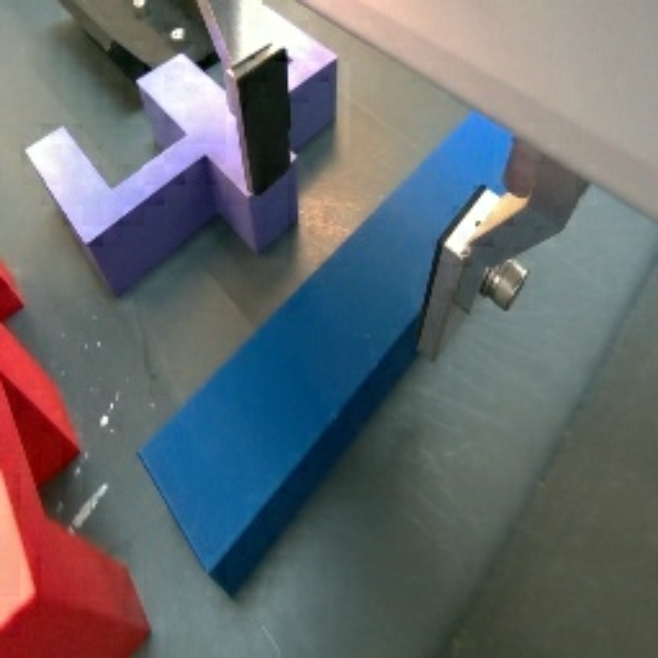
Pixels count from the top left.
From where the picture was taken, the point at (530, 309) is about 19.0 cm away.
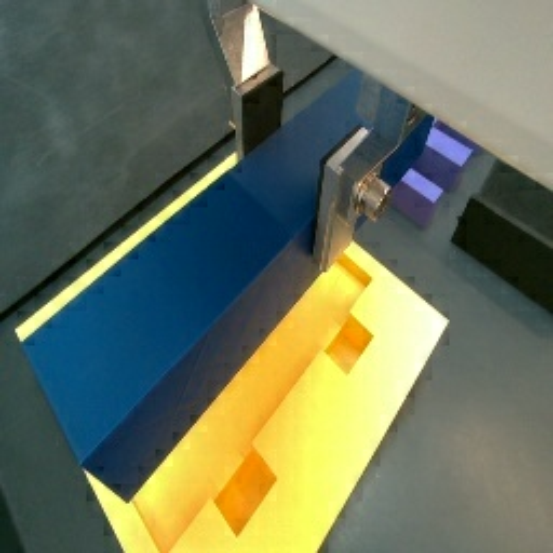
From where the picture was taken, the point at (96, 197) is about 35.6 cm away.
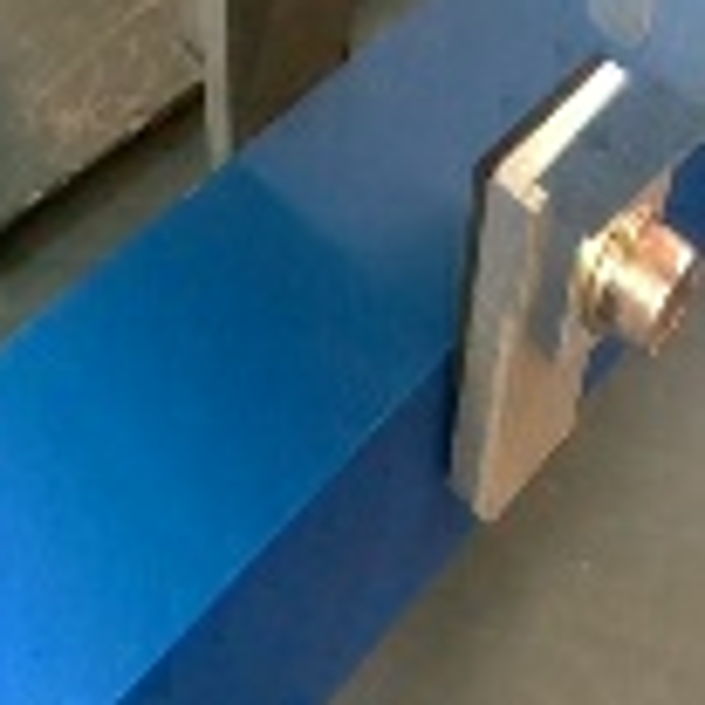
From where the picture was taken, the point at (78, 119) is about 18.4 cm away.
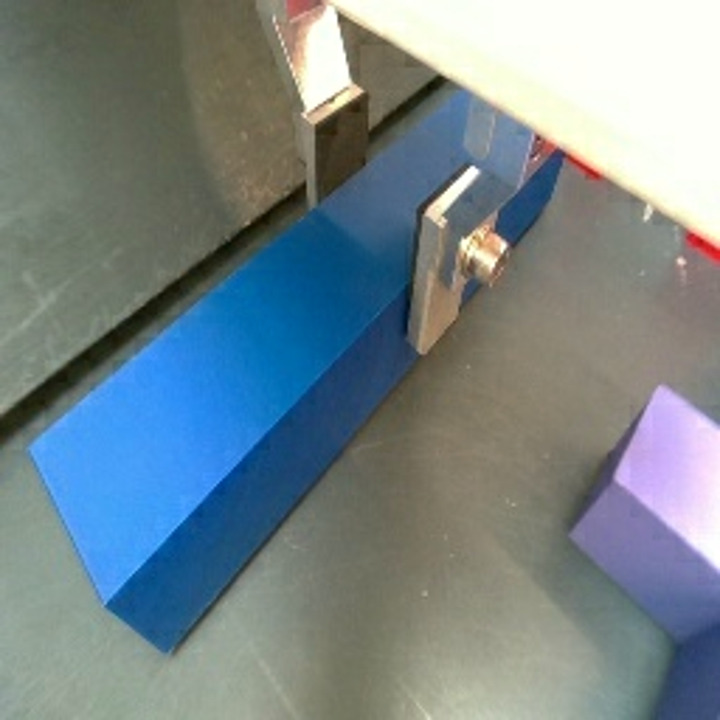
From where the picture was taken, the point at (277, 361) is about 13.0 cm away.
